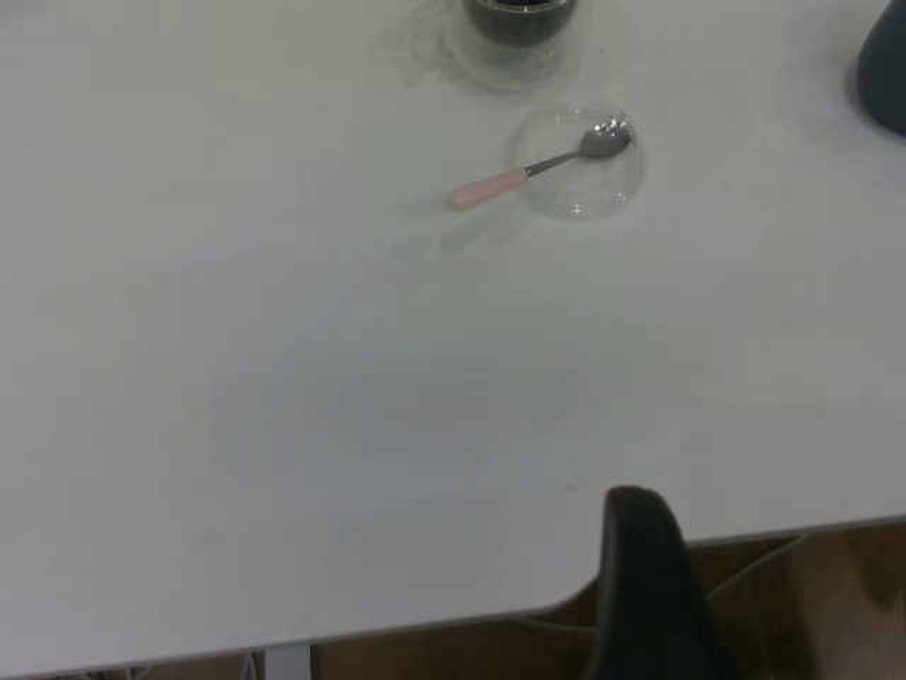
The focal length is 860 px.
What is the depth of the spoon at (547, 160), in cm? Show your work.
Real size ≈ 12.5 cm
Edge pixels: (451, 196), (628, 131)
Size in the image = √((628 - 451)² + (196 - 131)²) = 189 px
Depth = focal length · real size / size in the image = 860 · 12.5 / 189 = 56.9 cm
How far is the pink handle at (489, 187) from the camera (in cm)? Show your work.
Real size ≈ 5.1 cm
Edge pixels: (452, 203), (526, 173)
Size in the image = √((526 - 452)² + (203 - 173)²) = 80 px
Depth = focal length · real size / size in the image = 860 · 5.1 / 80 = 54.8 cm
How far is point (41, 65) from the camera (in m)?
0.605
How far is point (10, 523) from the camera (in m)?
0.472
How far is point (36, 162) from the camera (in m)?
0.571
